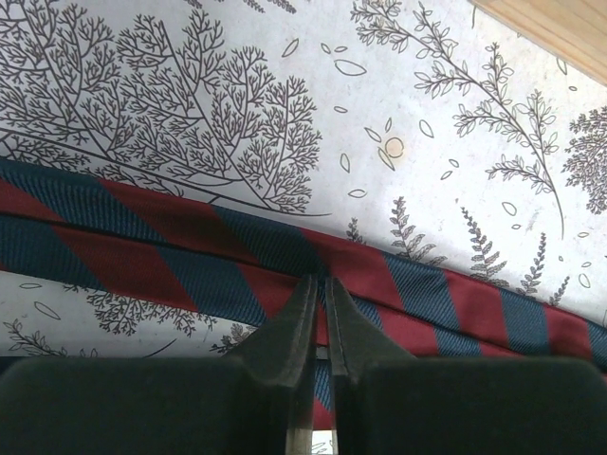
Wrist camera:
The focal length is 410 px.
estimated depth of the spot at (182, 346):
6 inches
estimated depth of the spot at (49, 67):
5 inches
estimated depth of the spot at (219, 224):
5 inches
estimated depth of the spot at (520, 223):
7 inches
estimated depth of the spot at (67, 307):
5 inches
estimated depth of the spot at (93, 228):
5 inches
